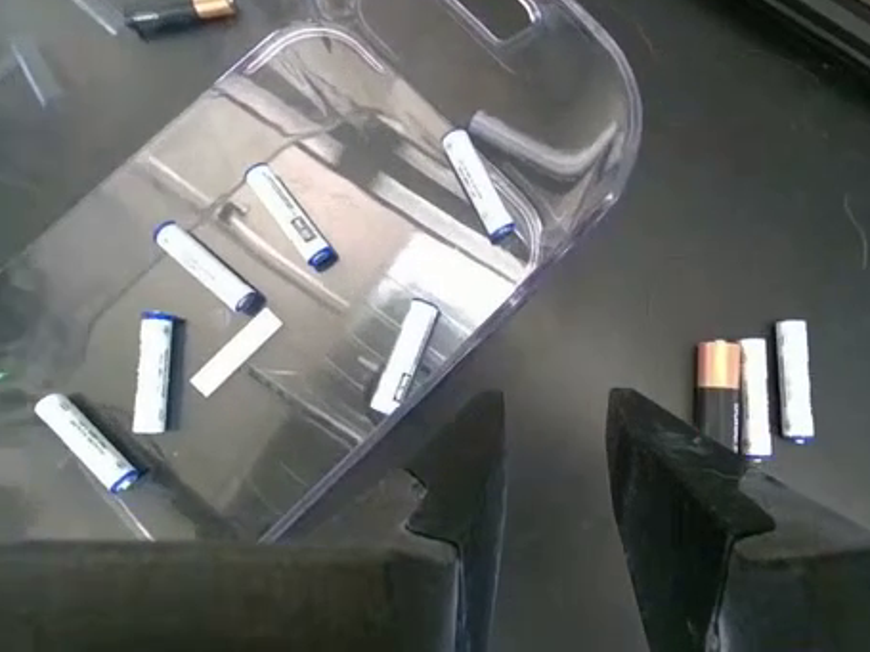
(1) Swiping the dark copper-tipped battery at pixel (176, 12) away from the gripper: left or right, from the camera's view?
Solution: left
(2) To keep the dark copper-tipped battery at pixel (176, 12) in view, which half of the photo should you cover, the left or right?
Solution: right
